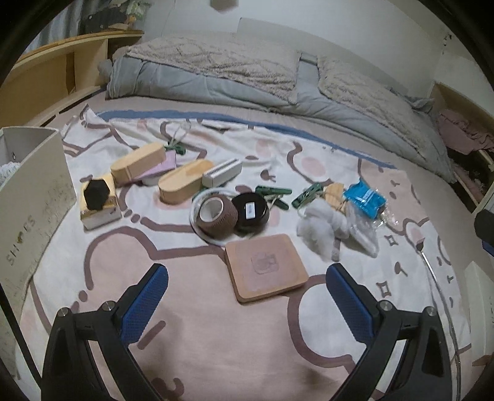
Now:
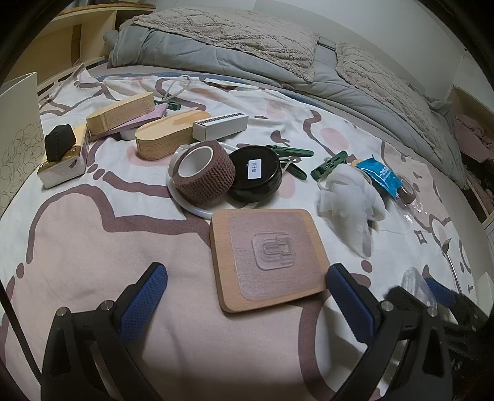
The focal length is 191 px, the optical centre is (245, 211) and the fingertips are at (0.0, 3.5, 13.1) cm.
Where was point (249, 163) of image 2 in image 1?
[246, 206]
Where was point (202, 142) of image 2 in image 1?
[212, 192]
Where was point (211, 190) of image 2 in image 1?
[223, 228]
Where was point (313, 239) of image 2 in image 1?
[291, 253]
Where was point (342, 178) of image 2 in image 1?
[314, 212]
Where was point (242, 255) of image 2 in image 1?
[246, 267]
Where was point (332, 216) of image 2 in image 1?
[307, 237]
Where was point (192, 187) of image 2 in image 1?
[212, 228]
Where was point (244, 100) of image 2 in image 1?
[237, 140]
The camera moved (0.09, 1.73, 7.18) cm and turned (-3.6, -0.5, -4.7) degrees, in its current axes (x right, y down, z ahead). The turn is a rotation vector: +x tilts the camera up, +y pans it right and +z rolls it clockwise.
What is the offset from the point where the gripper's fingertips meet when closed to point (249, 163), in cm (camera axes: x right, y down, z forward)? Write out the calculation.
Match in image 1: (246, 206)
Lens distortion: small
Corrected for the turn = (246, 206) rotated by (3.6, 0.5, 4.7) degrees = (249, 194)
Parallax in y = 194 - 163 = 31 px
Pixels from centre = 194 - 211 = -17 px
Depth = (focal length * move down - pixels from centre * move ahead) / parallax = (191 * 1.73 - (-17) * 7.18) / 31 = (330.43 - (-122.06)) / 31 = 452.49 / 31 = 14.6 cm
Right of the camera ~ 0.4 cm
Down from the camera ~ -3.8 cm
From the fingertips = (right, down, depth) - fingertips = (0.4, -3.8, 14.6) - (0.0, 3.5, 13.1) = (0.4, -7.3, 1.5) cm
Would closing now pinch that exact spot? no
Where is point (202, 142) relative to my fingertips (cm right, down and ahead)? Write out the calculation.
Match in image 1: (212, 192)
Lens distortion: too large to triangulate
Depth ~ 13.2 cm
Right of the camera ~ -3.2 cm
Down from the camera ~ -5.1 cm
From the fingertips = (right, down, depth) - fingertips = (-3.2, -5.1, 13.2) - (0.0, 3.5, 13.1) = (-3.2, -8.6, 0.1) cm
Would closing now pinch that exact spot? no
